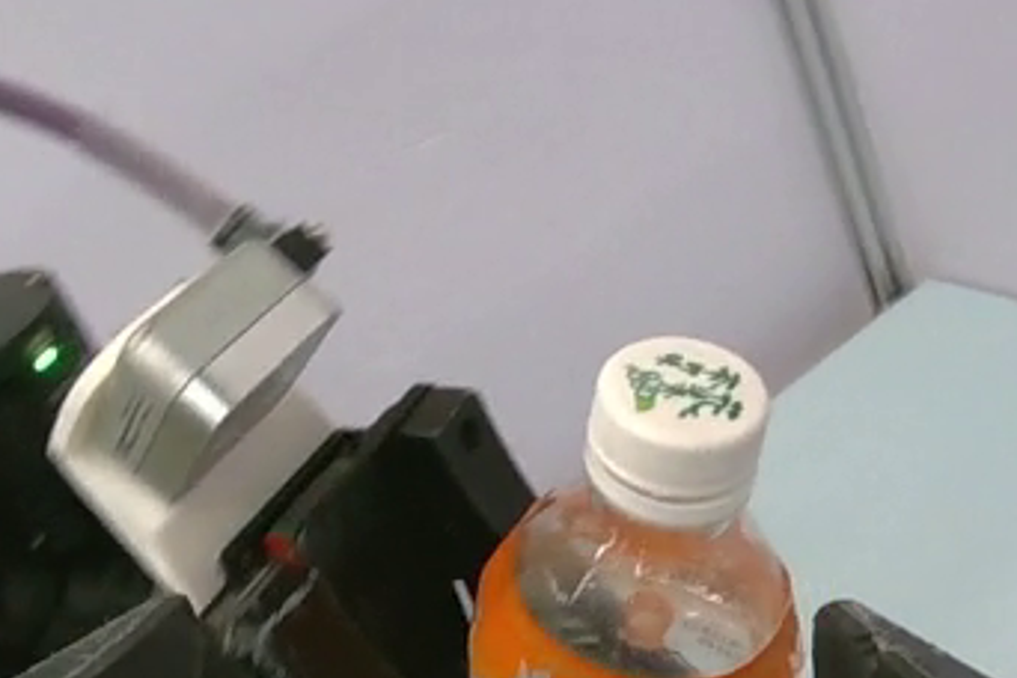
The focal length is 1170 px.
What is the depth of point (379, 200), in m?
0.833
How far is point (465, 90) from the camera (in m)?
0.834
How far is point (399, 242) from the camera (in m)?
0.851
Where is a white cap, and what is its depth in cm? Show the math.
Location: (679, 417)
Edge pixels: (657, 524), (694, 340)
Size in the image = √((694 - 657)² + (524 - 340)²) = 188 px
Physical size ≈ 3.3 cm
Depth = focal length · physical size / size in the image = 1170 · 3.3 / 188 = 20.5 cm
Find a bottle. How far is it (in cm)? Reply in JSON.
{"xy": [631, 631], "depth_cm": 21.7}
